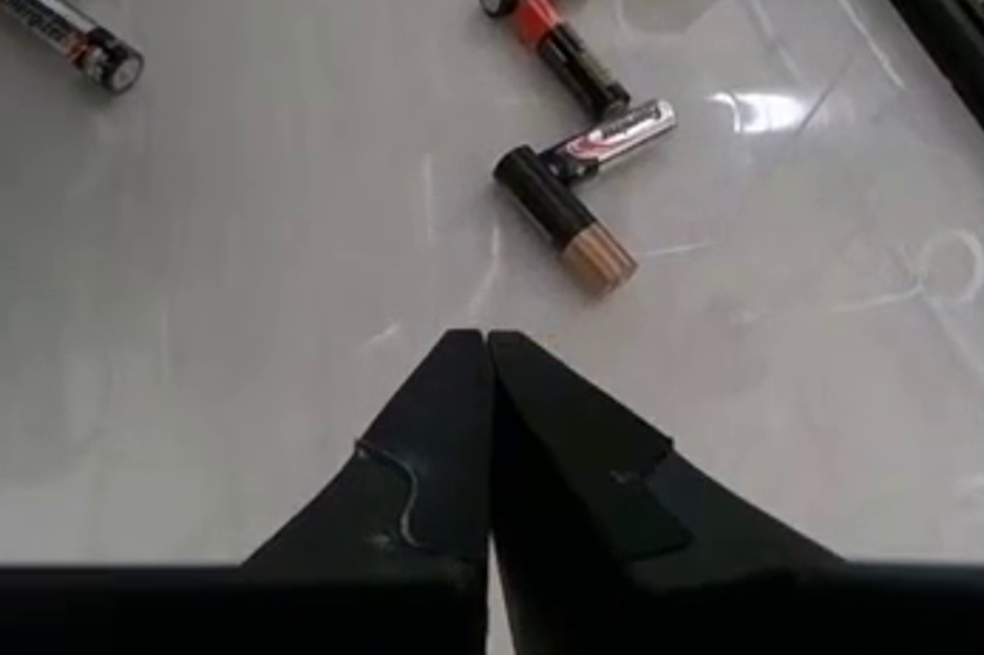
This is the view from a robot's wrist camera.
1. Suppose the battery at pixel (x=58, y=24) moved straight down the image without any sideways drift. Would it end up in the right half of the frame?
No.
2. Would moving the gripper left in the camera's view bring it closer to the battery at pixel (x=58, y=24)?
Yes.
